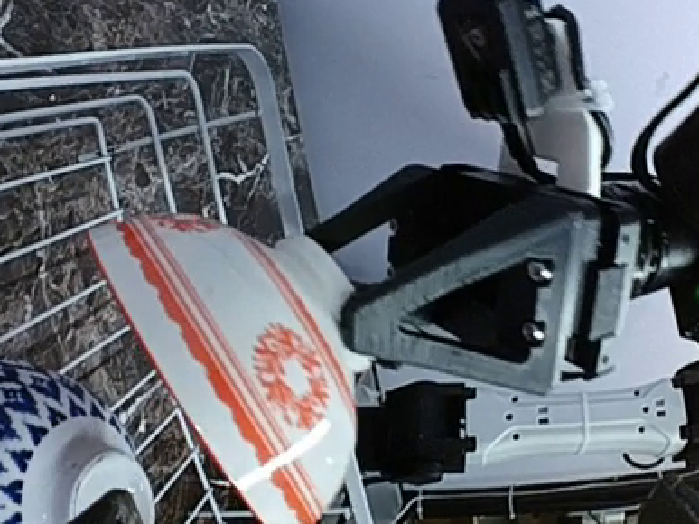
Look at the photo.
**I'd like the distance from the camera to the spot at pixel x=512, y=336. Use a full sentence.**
As far as I can tell, the spot at pixel x=512, y=336 is 197 millimetres from the camera.

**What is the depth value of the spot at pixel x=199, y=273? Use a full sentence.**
From the viewpoint of this photo, the spot at pixel x=199, y=273 is 152 millimetres away.

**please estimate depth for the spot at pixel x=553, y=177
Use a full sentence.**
The distance between the camera and the spot at pixel x=553, y=177 comes out to 212 millimetres.

